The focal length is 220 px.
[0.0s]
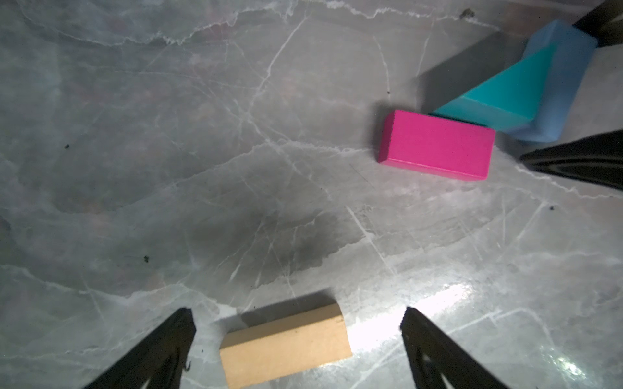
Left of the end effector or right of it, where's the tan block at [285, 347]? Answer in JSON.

{"result": "left"}

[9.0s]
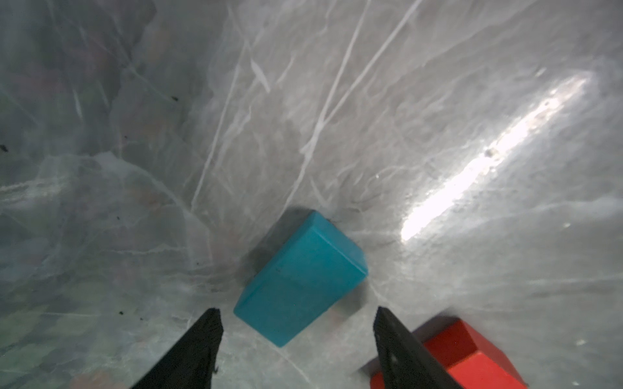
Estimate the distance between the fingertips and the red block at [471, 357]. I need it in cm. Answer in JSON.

{"result_cm": 7.0}

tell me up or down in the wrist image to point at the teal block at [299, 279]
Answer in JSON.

{"result": "up"}

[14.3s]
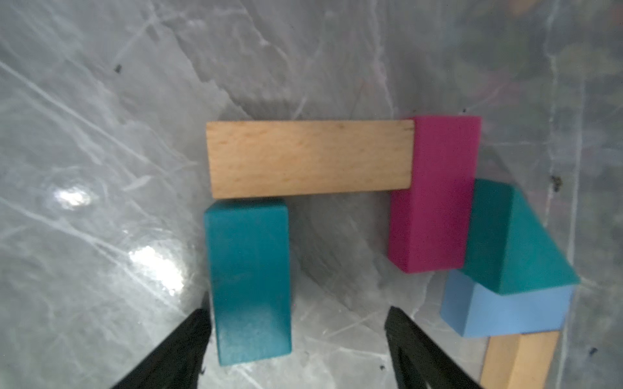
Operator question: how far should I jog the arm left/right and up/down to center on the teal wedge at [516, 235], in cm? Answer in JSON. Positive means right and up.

{"right_cm": 7.5, "up_cm": 4.2}

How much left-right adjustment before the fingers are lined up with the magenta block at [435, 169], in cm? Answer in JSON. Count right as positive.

{"right_cm": 4.9}

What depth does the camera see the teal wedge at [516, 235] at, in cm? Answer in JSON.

{"result_cm": 7.6}

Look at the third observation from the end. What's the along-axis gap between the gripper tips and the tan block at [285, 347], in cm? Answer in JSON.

{"result_cm": 1.5}

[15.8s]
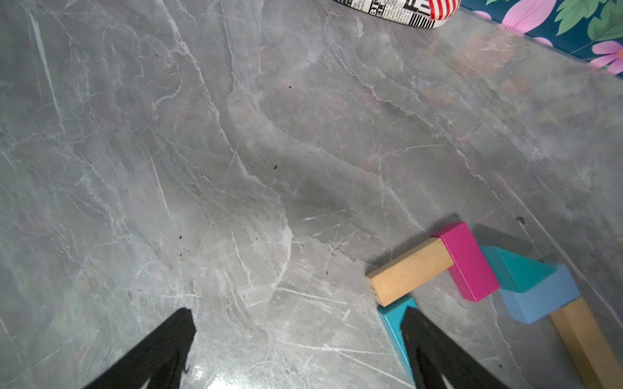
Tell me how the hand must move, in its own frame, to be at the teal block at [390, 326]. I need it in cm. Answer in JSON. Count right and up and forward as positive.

{"right_cm": 7.3, "up_cm": -8.6, "forward_cm": 5.4}

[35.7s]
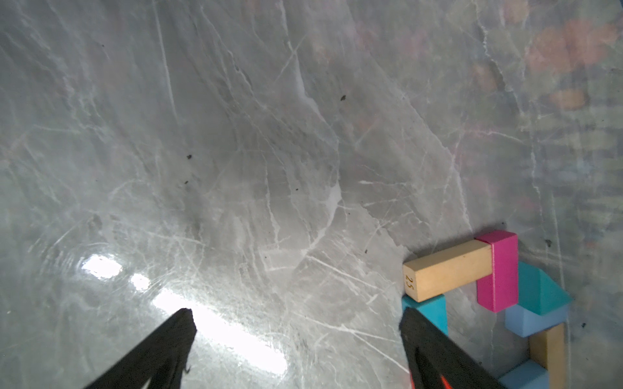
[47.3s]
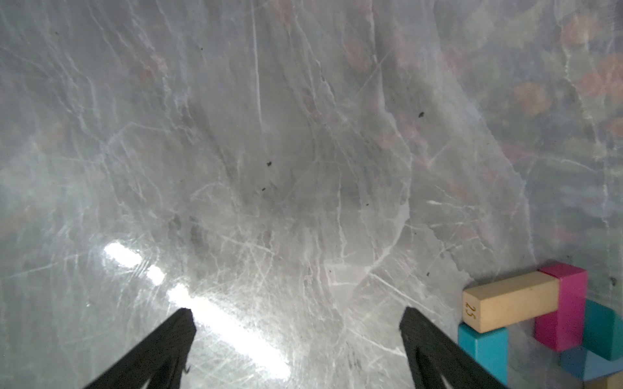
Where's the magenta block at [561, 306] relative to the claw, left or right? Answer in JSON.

{"result": "right"}

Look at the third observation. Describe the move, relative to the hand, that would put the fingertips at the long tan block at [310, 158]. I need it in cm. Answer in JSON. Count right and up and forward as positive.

{"right_cm": 0.2, "up_cm": 6.5, "forward_cm": 0.9}

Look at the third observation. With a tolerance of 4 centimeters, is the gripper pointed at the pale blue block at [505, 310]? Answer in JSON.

{"result": false}

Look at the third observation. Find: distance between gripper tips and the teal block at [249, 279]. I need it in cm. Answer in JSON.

{"result_cm": 3.5}

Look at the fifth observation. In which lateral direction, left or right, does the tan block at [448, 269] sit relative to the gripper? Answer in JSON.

{"result": "right"}

